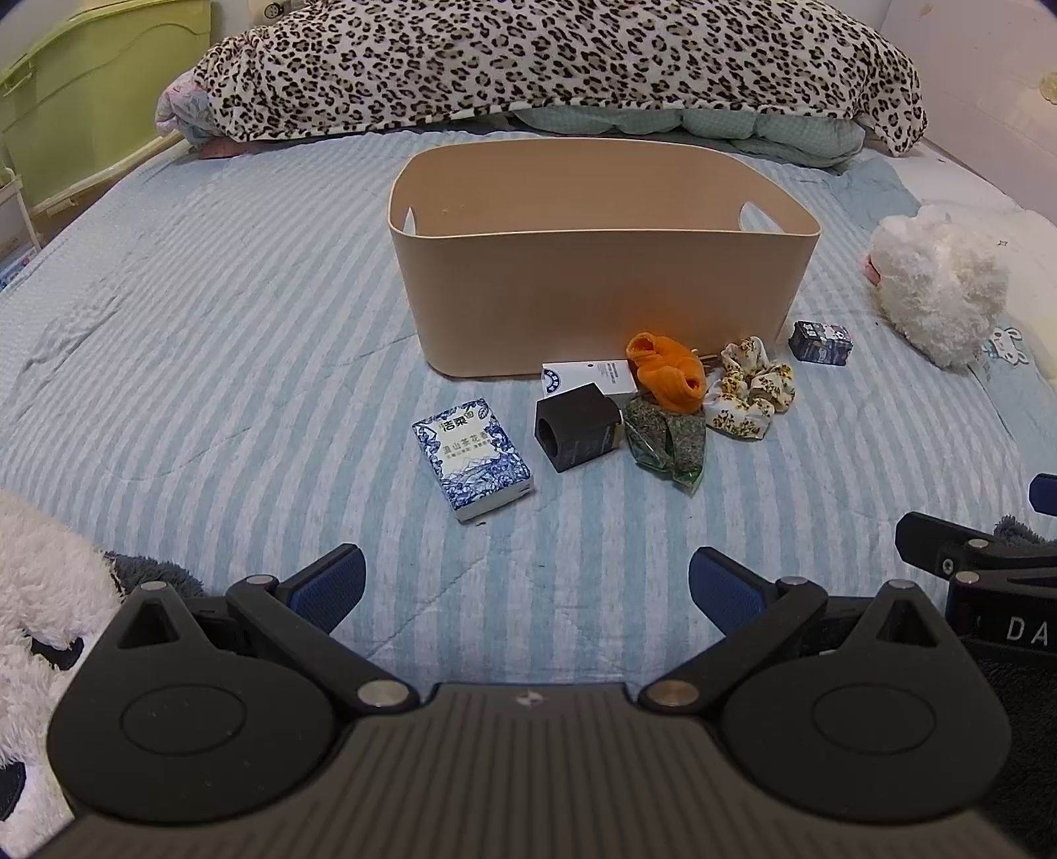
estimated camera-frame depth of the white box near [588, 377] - 32.2 cm.
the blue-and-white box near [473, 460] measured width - 4.7 cm.
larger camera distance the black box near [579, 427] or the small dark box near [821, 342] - The small dark box.
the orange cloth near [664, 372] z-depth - 28.9 cm.
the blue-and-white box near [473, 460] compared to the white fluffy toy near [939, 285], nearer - The blue-and-white box.
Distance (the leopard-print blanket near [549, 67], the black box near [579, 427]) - 70.4 cm.
